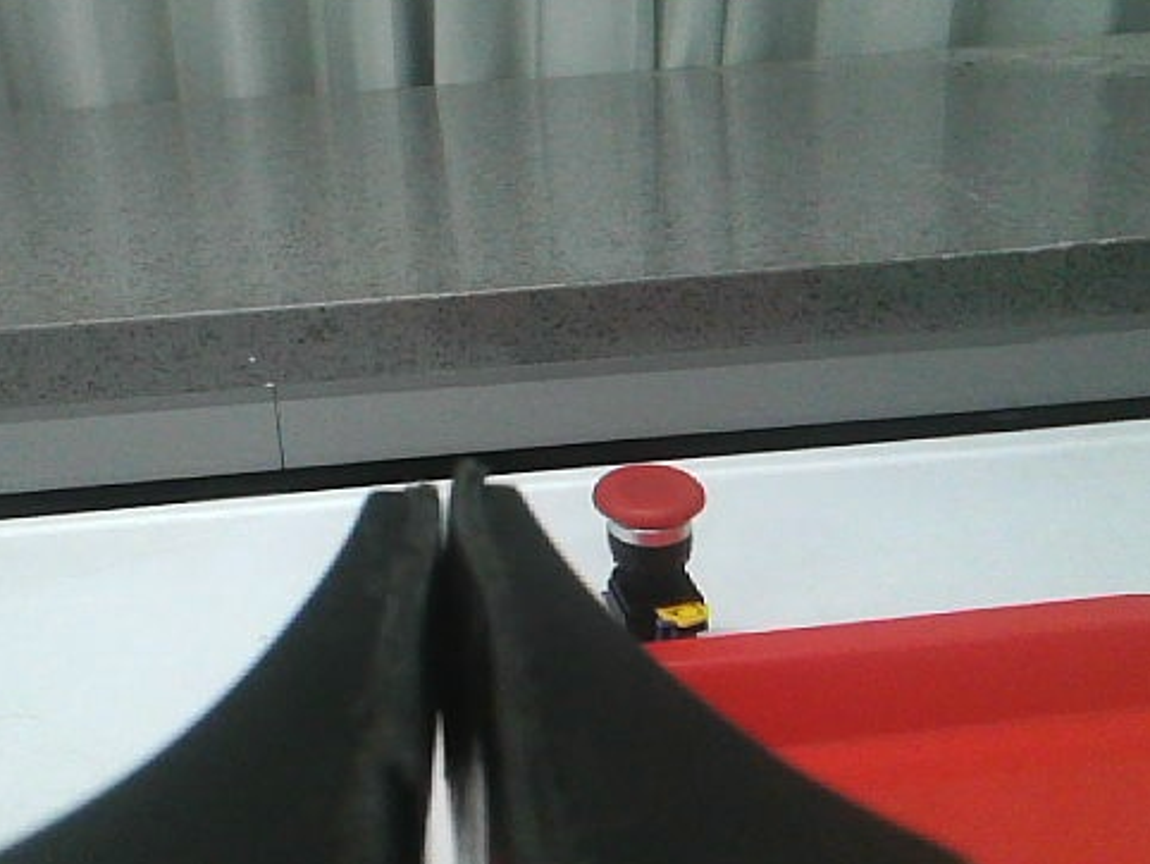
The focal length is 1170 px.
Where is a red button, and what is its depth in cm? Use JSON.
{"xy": [638, 495], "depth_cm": 40.8}
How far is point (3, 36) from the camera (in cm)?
109.9
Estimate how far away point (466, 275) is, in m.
0.565
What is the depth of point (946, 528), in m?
0.515
